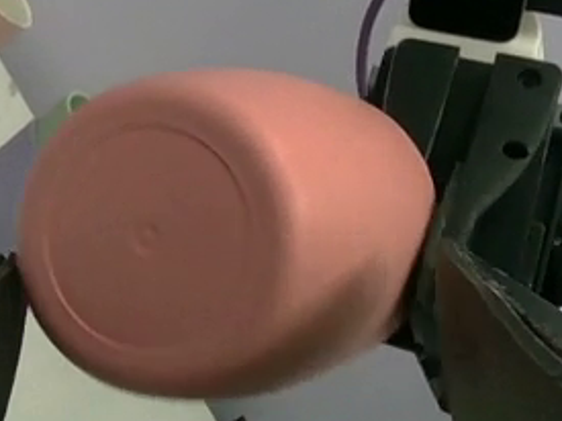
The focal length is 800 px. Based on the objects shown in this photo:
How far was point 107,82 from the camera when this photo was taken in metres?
0.919

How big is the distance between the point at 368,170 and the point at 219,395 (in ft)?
0.184

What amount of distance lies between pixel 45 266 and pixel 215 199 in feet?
0.108

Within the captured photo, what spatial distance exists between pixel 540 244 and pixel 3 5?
57.6cm

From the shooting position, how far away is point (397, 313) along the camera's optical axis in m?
0.179

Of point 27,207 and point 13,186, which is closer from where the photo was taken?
point 27,207

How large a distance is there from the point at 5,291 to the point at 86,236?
0.019 metres

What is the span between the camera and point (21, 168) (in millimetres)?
549

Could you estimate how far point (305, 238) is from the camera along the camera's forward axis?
12.9 centimetres

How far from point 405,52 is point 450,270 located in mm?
144

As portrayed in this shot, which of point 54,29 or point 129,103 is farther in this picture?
point 54,29

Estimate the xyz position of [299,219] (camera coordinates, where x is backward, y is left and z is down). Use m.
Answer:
(-0.127, -0.003, 0.001)

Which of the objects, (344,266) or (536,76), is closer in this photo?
(344,266)

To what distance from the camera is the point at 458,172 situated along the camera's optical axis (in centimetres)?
22.4

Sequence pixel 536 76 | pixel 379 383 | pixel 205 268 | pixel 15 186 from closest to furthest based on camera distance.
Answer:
pixel 205 268
pixel 536 76
pixel 15 186
pixel 379 383

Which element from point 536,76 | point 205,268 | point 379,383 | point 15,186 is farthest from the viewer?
point 379,383

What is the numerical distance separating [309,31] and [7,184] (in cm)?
43.0

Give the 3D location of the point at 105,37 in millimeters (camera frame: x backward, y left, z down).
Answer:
(-914, 205, -201)

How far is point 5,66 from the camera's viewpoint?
936 millimetres

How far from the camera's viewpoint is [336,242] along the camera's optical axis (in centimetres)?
13.8

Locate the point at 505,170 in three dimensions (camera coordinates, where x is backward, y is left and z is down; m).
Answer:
(-0.231, -0.065, -0.012)

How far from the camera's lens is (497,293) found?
116 millimetres

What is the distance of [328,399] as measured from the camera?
919 mm
